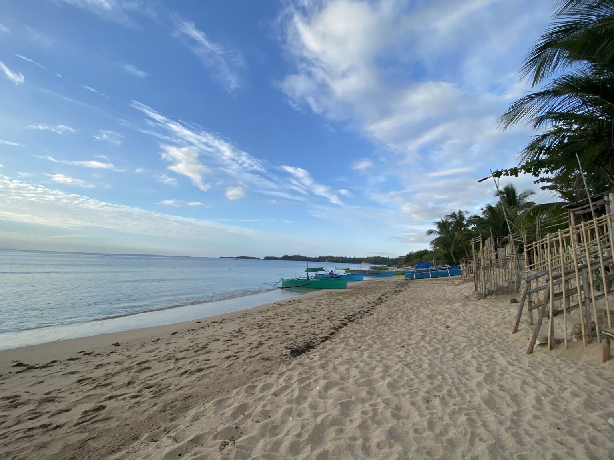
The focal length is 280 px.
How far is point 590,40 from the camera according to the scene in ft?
15.9

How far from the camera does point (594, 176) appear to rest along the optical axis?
10.1 metres

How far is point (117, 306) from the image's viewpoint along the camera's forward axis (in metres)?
15.3

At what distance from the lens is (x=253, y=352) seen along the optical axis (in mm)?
6137

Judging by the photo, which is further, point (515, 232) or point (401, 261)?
point (401, 261)

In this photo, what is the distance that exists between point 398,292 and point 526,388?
15.2 m

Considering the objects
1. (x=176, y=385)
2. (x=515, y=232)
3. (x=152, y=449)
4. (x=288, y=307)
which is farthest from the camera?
(x=515, y=232)

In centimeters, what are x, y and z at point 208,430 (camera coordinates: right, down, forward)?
(-105, 215, 302)

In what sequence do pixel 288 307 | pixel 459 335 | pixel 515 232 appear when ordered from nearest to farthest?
pixel 459 335 < pixel 288 307 < pixel 515 232

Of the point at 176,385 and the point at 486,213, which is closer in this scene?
the point at 176,385

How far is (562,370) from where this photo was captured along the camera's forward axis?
13.2 ft

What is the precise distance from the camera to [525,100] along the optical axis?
636 cm

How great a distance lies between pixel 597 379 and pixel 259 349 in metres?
5.60

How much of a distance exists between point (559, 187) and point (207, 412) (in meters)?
14.2

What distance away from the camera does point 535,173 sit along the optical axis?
26.4ft

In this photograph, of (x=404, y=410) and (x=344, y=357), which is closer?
(x=404, y=410)

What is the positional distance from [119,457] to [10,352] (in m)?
7.58

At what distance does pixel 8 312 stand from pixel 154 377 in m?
13.1

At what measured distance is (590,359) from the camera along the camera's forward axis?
4164mm

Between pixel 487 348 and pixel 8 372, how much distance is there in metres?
9.58

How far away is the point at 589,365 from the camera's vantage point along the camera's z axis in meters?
4.07

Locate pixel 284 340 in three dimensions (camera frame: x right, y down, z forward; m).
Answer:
(-0.57, 2.77, 7.10)

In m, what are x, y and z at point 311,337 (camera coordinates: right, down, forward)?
(0.12, 2.77, 7.28)
